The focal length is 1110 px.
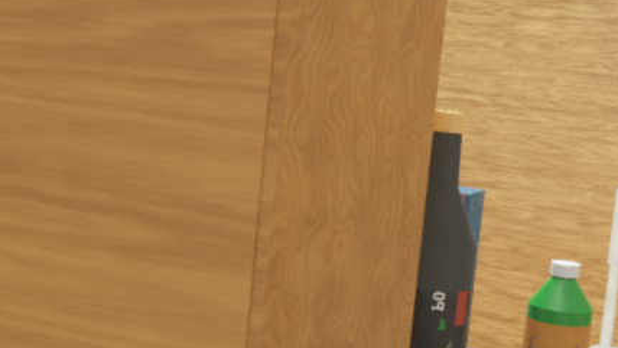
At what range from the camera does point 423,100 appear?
0.857 m

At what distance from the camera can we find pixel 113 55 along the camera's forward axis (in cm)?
67.5

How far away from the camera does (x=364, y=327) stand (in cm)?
80.3

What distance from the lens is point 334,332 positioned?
0.751m

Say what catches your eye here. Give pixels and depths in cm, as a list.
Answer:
- bottle [556,341]: 113.6 cm

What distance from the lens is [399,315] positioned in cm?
87.0

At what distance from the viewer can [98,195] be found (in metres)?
0.684
